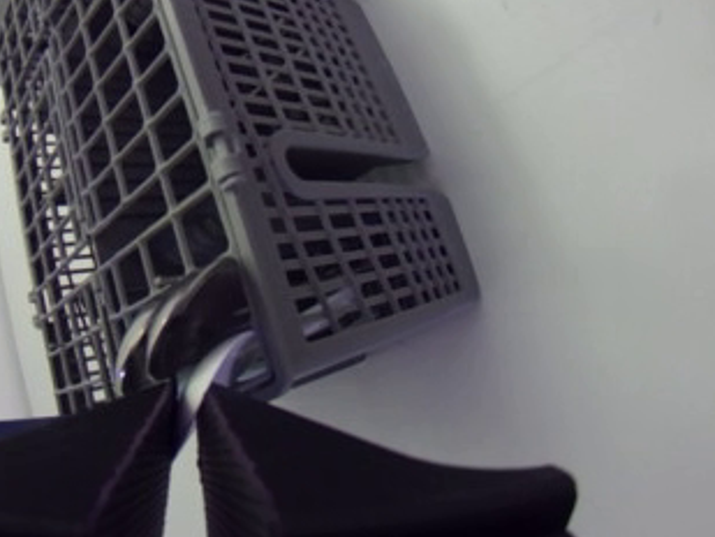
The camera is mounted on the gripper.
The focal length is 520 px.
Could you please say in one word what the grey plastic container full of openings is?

Basket

depth of the surface at (x=234, y=422)
Report lengths in millimetres. Number only.

74

distance from camera to the silver spoon @ (x=190, y=332)? Report lengths in millimetres. Number only.

116

From the camera's point of view, is the surface at (x=332, y=332) more than 300 mm away?

no

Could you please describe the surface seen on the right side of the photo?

It is a plain, smooth, whitish surface.

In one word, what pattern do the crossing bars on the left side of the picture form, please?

Grid

